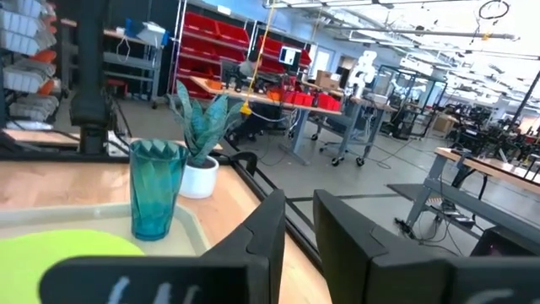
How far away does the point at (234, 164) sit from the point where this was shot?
Roughly 80.1 centimeters

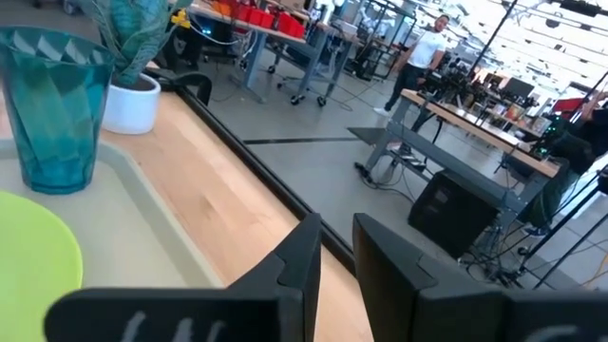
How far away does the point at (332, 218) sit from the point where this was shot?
Roughly 198.1 centimeters

